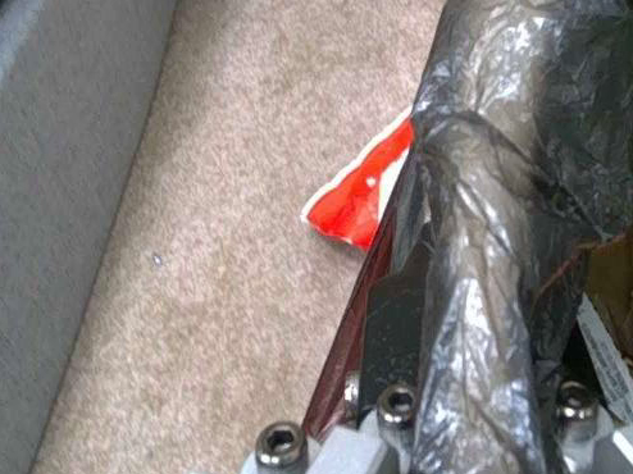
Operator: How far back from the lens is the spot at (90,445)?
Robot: 55.1 cm
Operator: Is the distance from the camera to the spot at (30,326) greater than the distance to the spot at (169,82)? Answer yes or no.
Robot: no
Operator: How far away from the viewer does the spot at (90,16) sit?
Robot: 61.9 cm
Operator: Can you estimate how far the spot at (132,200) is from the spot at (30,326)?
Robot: 16.1 cm
